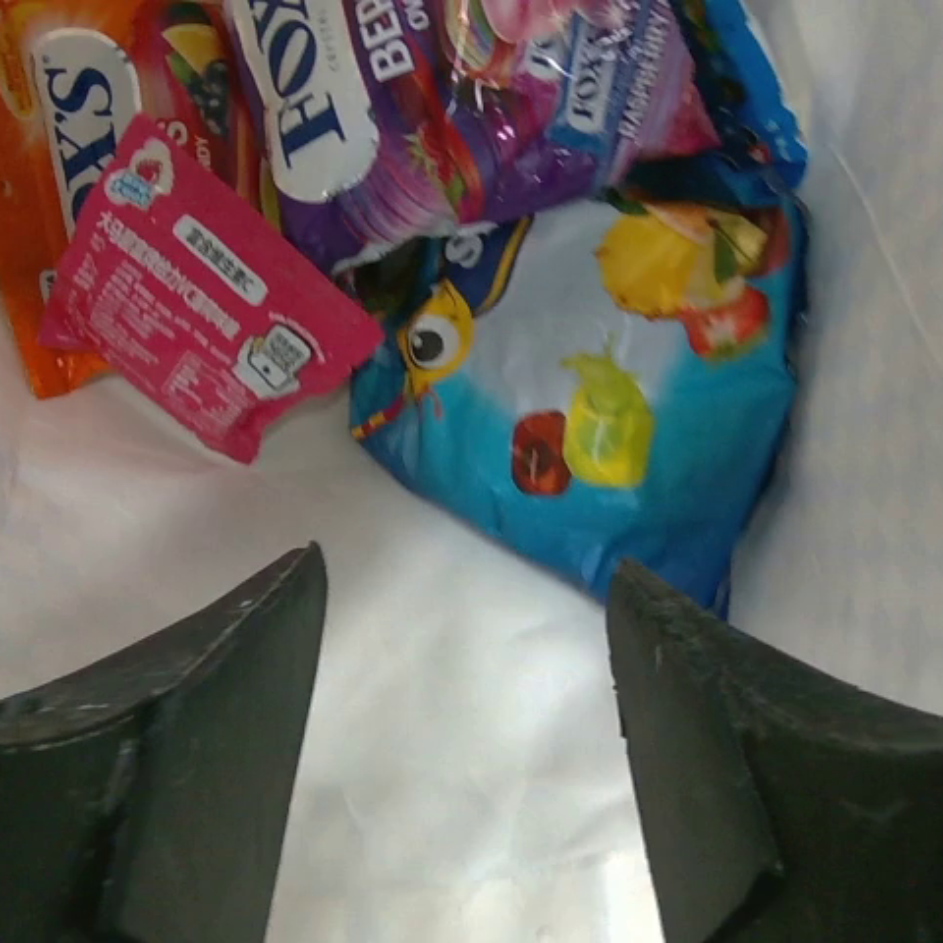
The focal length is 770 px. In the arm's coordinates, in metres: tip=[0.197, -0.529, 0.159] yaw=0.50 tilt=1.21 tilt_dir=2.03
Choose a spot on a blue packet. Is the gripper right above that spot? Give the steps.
Blue packet: pixel (615, 423)
Where the gripper would land: (432, 654)
Error right in the picture ~ 0.052 m
Error up in the picture ~ 0.065 m
Picture right, in the arm's axes = (cos(yaw), sin(yaw)) = (cos(0.50), sin(0.50)) = (0.878, 0.479)
Picture up, in the arm's axes = (-sin(yaw), cos(yaw)) = (-0.479, 0.878)
Move = error right * picture right + error up * picture up = 0.052 * (0.878, 0.479) + 0.065 * (-0.479, 0.878) = (0.015, 0.082) m
New position = tip + move = (0.197, -0.529) + (0.015, 0.082) = (0.212, -0.447) m
Length of the move = sqrt(0.015**2 + 0.082**2) = 0.083 m
Lined up (within 0.02 m)? 0.083 >= 0.02, so no
